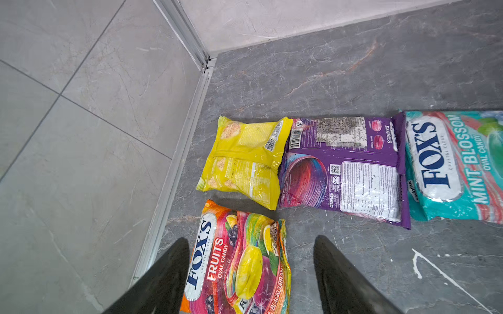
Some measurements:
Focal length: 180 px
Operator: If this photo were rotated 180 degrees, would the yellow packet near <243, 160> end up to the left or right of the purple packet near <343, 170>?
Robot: right
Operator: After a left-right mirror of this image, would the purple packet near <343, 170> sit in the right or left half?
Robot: left
